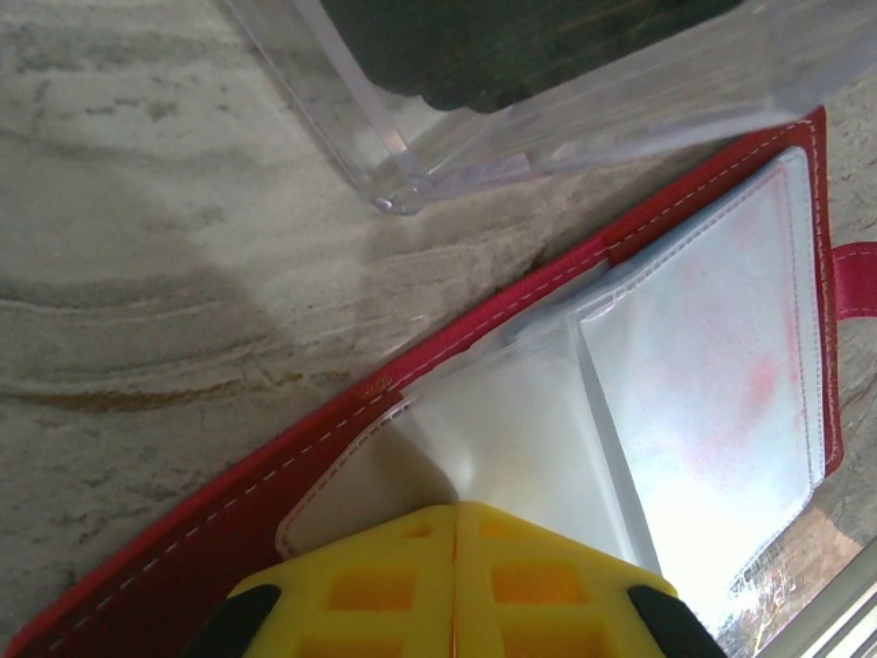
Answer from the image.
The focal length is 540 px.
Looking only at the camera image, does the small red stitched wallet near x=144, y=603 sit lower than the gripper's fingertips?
yes
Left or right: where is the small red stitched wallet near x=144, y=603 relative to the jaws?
left
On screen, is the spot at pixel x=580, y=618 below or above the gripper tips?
below
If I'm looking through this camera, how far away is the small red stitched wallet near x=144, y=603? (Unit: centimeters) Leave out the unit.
7.2
